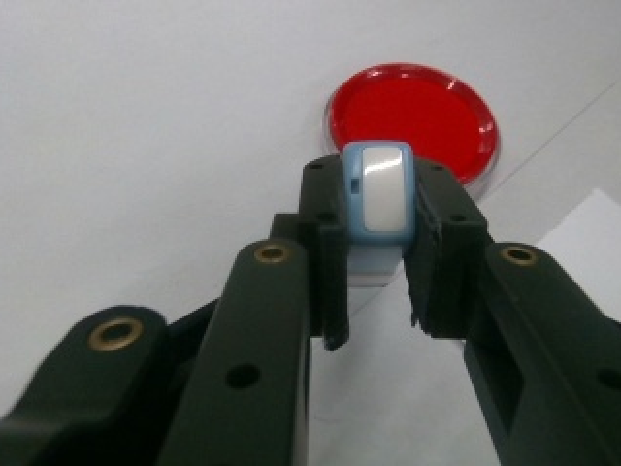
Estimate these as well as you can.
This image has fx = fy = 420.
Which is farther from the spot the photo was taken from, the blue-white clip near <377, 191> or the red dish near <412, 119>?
The red dish.
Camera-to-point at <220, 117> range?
20 cm.
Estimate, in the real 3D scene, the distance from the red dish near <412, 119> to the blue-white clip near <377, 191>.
10 cm.
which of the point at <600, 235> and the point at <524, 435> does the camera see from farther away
The point at <600, 235>.
